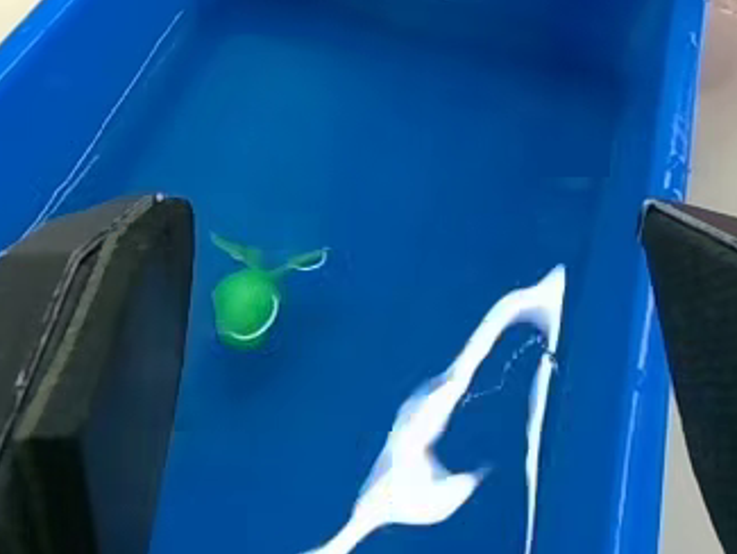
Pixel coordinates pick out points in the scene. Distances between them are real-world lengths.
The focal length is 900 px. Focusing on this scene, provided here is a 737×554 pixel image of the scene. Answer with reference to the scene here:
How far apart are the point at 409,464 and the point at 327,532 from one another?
2.6 centimetres

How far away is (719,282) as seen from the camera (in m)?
0.080

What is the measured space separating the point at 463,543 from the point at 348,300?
2.91 inches

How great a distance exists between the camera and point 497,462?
0.762 feet

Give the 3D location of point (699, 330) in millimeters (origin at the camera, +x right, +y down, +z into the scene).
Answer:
(31, 5, 85)

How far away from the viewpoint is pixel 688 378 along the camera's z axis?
89mm

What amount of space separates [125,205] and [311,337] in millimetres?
167

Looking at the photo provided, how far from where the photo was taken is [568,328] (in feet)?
0.847

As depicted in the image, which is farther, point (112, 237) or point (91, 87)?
point (91, 87)

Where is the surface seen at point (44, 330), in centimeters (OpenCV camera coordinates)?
(-2.4, 0.4, 6.6)

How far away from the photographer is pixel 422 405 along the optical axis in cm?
24.0

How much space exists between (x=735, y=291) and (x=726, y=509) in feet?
0.063

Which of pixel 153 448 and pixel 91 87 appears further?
pixel 91 87

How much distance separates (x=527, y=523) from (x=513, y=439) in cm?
2.2

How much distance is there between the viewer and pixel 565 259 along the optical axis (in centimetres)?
27.5

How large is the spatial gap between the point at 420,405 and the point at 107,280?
17.6 centimetres

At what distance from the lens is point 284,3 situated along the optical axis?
0.345 meters

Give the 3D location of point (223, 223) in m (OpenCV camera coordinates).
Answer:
(-0.045, -0.017, 0.278)

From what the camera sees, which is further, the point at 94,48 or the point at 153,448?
the point at 94,48

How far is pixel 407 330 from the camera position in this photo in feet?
0.831

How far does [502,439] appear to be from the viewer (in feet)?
0.774
